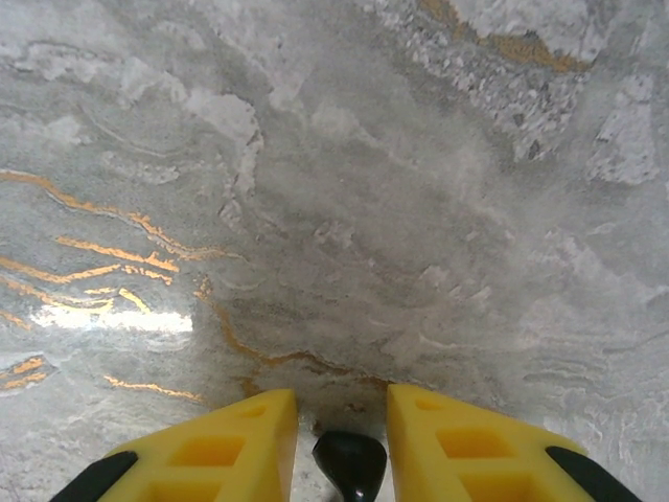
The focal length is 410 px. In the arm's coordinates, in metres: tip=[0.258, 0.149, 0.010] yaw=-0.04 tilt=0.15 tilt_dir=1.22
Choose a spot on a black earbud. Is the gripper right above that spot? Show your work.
Black earbud: at (352, 464)
Going straight down, the gripper lands at: (340, 405)
Error right in the image ~ 0.001 m
Error up in the image ~ -0.009 m
Image right, in the arm's axes = (cos(yaw), sin(yaw)) = (cos(-0.04), sin(-0.04)) = (0.999, -0.040)
Image up, in the arm's axes = (-sin(yaw), cos(yaw)) = (0.040, 0.999)
Move = error right * image right + error up * image up = 0.001 * (0.999, -0.040) + (-0.009) * (0.040, 0.999) = (0.001, -0.009) m
Target = tip + move = (0.258, 0.149) + (0.001, -0.009) = (0.259, 0.140) m
Distance to move = sqrt(0.001**2 + (-0.009)**2) = 0.009 m
Lined up (within 0.02 m)? 0.009 < 0.02, so yes
